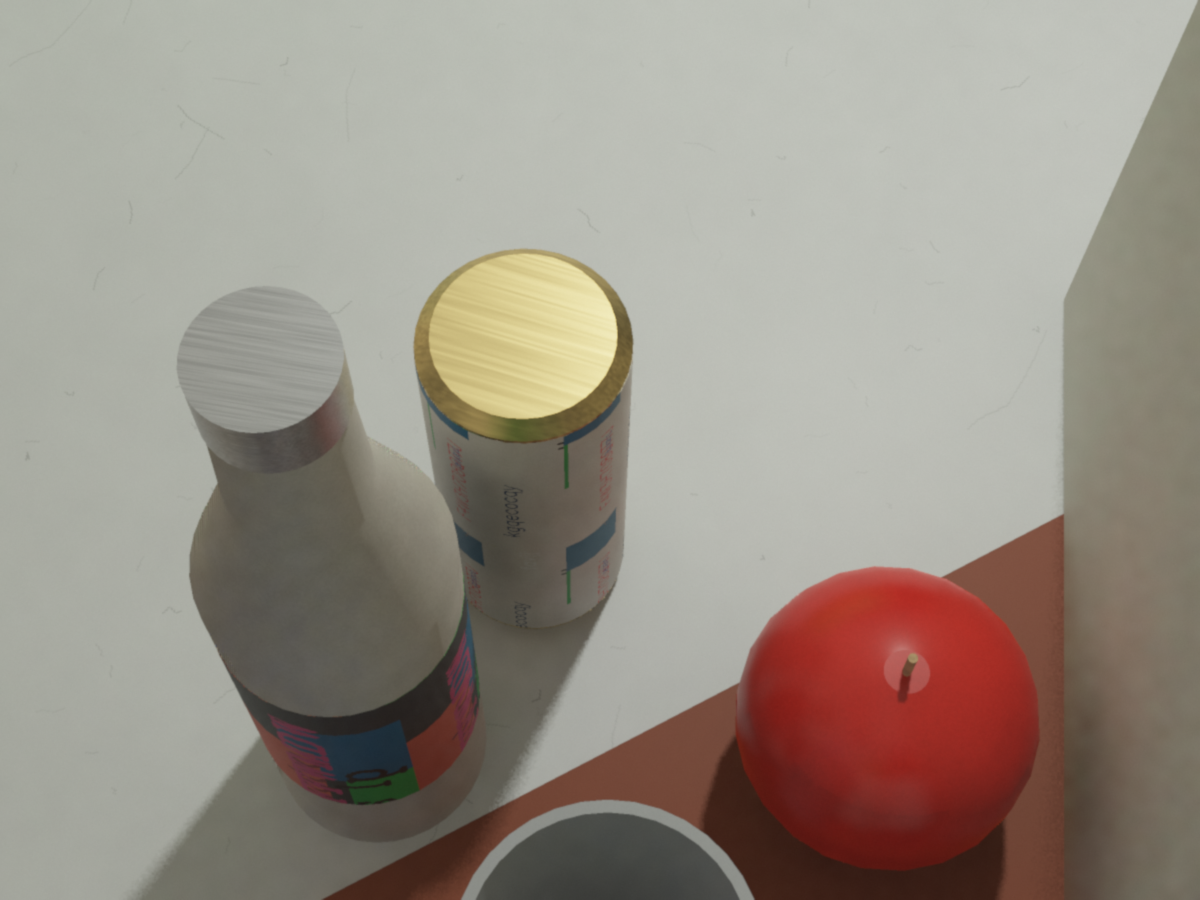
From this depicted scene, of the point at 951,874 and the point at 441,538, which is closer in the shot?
the point at 441,538

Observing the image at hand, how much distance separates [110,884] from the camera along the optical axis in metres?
0.534

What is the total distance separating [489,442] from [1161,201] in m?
0.190

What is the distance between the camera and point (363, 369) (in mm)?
605

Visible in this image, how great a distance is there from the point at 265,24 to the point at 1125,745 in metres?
0.379

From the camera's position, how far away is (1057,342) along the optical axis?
0.611 meters

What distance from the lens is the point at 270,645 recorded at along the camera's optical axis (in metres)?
0.408

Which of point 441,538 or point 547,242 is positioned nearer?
point 441,538

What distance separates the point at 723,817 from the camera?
1.779ft

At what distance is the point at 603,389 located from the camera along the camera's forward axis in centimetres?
45.3

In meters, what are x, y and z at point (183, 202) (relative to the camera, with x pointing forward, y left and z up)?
(0.631, 0.137, 0.082)

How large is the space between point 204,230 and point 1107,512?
30.0cm

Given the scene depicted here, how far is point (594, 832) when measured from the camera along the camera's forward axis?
0.458 metres

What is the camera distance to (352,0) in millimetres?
668

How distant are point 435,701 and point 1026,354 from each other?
248 millimetres

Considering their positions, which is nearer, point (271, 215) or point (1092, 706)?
point (1092, 706)

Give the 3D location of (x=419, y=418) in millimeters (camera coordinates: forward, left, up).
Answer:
(597, 56, 10)
